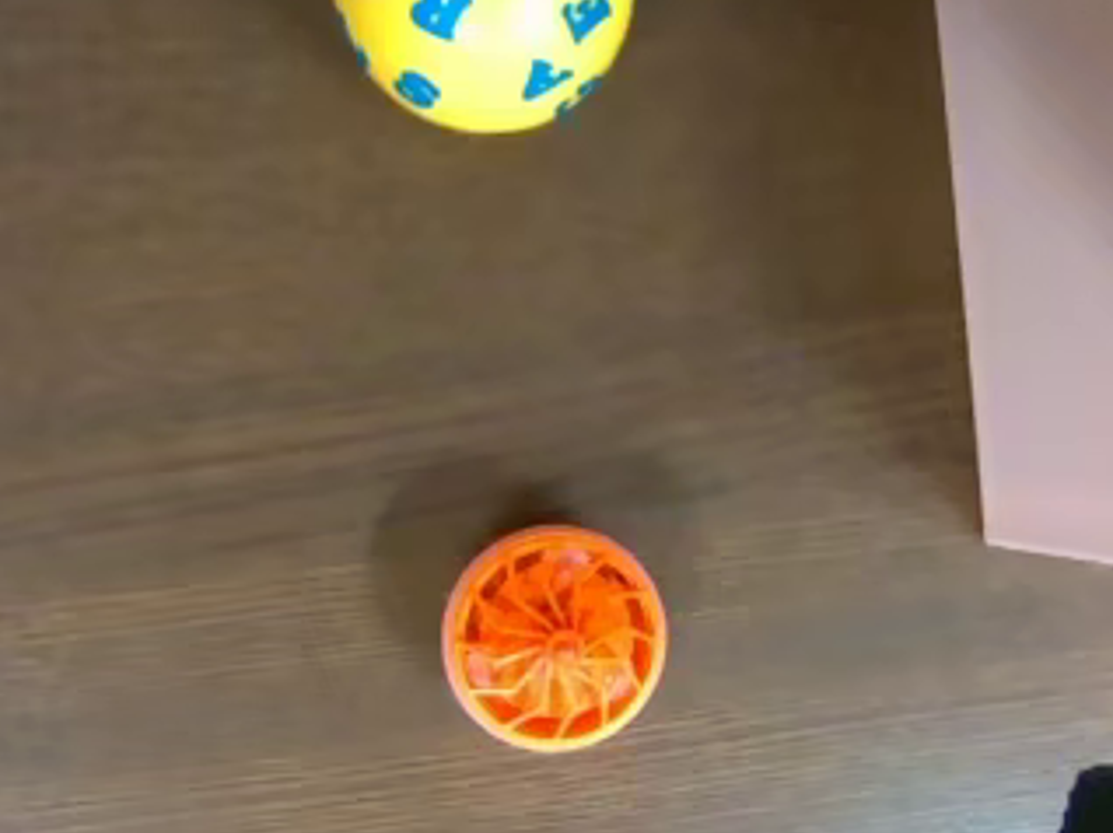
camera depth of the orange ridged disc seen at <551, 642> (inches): 10.1
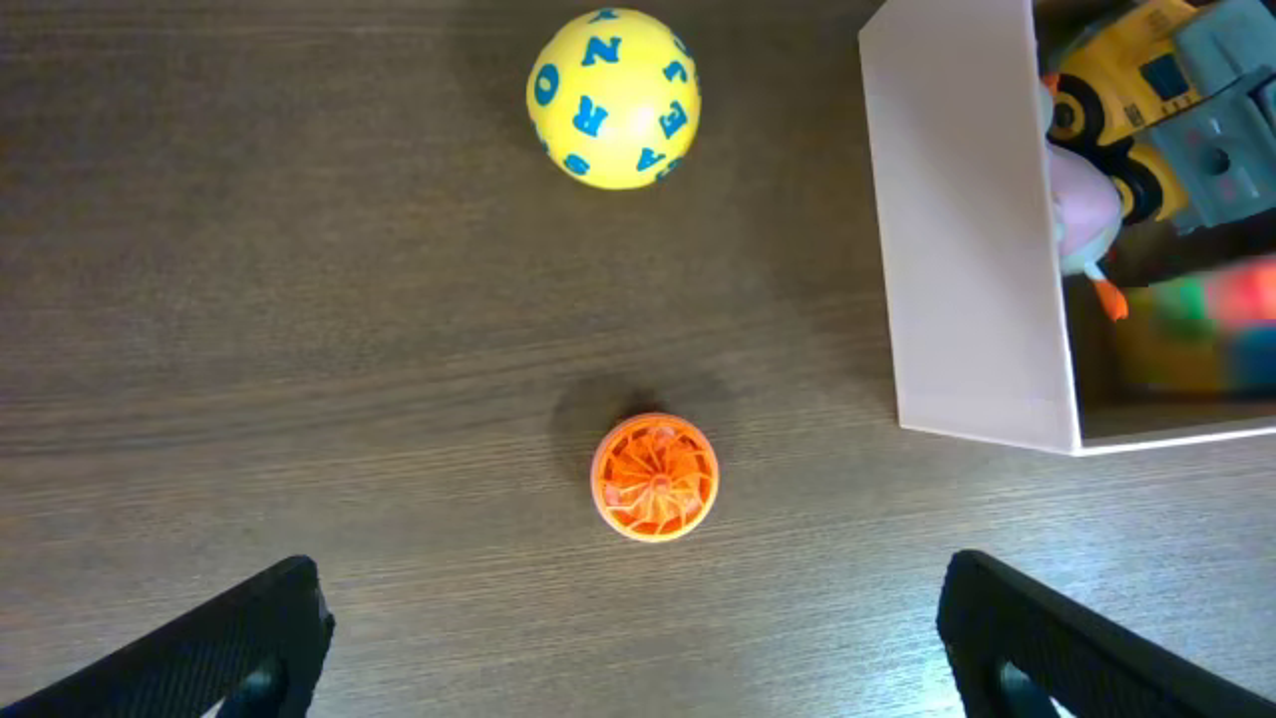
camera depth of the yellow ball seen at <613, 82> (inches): 8.8
